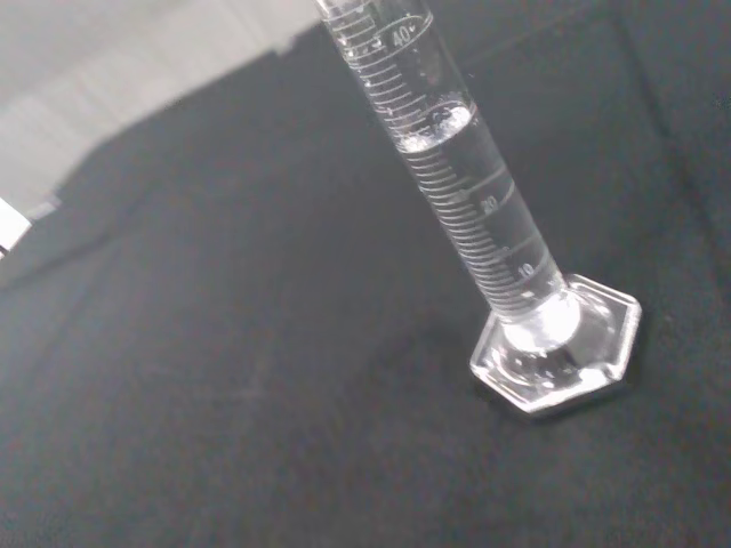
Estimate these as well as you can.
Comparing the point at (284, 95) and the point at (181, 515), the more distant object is the point at (284, 95).
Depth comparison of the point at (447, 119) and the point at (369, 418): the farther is the point at (369, 418).
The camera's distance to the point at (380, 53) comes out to 18.7 centimetres.
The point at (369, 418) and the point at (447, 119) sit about 13.4 centimetres from each other.
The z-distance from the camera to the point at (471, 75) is 48.2 centimetres.
